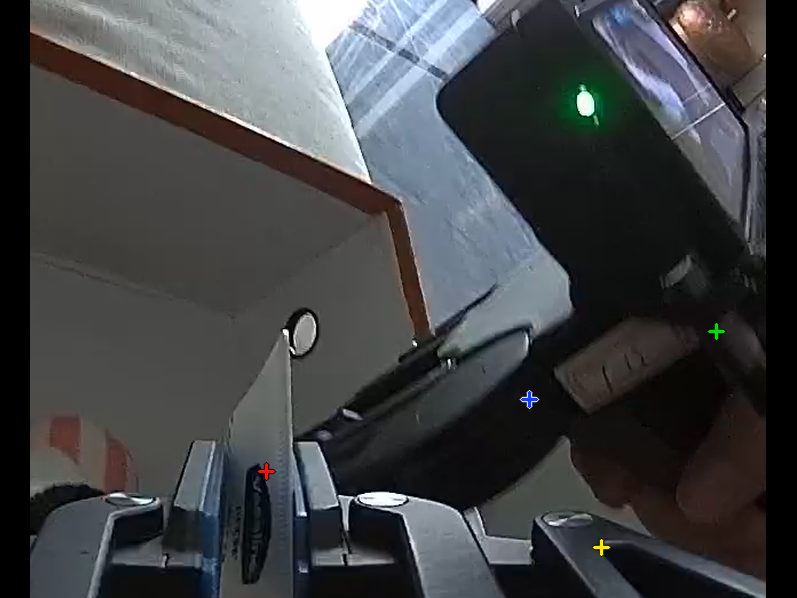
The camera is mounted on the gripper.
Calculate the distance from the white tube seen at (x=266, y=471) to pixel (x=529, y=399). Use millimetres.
A string stretched from the white tube seen at (x=266, y=471) to pixel (x=529, y=399) would measure 72 millimeters.
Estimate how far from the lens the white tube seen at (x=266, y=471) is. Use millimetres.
The distance from the camera to the white tube seen at (x=266, y=471) is 117 millimeters.
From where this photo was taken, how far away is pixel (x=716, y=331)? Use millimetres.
Looking through the camera, pixel (x=716, y=331) is about 153 millimeters away.
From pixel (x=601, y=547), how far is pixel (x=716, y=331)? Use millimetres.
Taking depth into account, pixel (x=601, y=547) and pixel (x=716, y=331) are 76 millimeters apart.
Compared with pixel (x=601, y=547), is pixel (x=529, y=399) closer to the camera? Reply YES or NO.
NO
